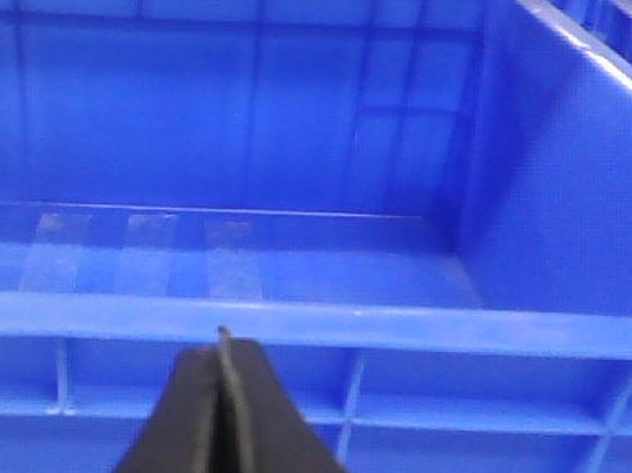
(1) Along the approach direction, how far is the empty blue plastic box at <97, 319> past the fingertips?
[a] 1.1 cm [b] 0.5 cm [c] 2.3 cm [d] 4.8 cm
Solution: d
(2) In the photo, does the empty blue plastic box at <97, 319> appear to the left of the hand?
[a] No [b] Yes
Solution: b
